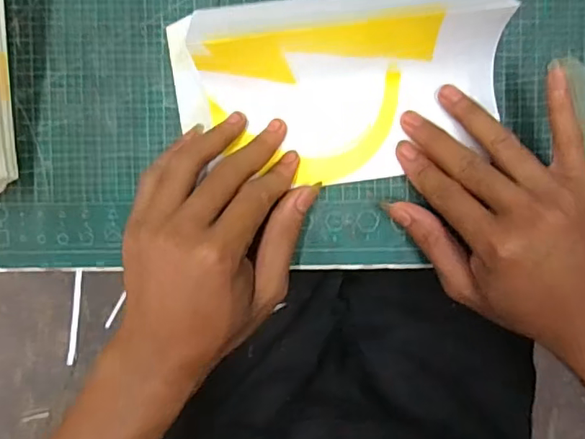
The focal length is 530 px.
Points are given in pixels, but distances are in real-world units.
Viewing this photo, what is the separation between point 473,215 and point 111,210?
0.219 m

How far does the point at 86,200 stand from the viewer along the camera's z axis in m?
0.340

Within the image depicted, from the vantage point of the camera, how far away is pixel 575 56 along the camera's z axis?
0.322m

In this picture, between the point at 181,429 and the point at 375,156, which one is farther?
the point at 181,429

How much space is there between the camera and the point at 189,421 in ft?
1.396

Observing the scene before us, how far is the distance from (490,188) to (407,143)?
58 mm

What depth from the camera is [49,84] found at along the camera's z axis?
33.1 cm

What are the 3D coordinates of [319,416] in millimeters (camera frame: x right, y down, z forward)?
(22, 150, 419)

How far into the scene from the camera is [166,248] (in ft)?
0.927

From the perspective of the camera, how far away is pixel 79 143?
0.335 m

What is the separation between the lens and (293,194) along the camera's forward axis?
0.307 metres

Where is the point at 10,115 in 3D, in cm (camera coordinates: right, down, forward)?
(-17.2, -6.4, 32.9)

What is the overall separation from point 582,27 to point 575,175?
0.105 metres

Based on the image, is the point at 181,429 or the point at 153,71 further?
the point at 181,429

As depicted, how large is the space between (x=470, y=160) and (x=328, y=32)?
10.8cm

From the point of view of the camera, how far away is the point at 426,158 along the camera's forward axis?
316 millimetres

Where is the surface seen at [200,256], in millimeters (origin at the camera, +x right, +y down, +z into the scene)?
(-46, 18, 274)

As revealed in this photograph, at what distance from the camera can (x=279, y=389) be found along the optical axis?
16.75 inches

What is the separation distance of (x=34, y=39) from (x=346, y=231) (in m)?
0.227

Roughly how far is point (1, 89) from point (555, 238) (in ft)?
1.070
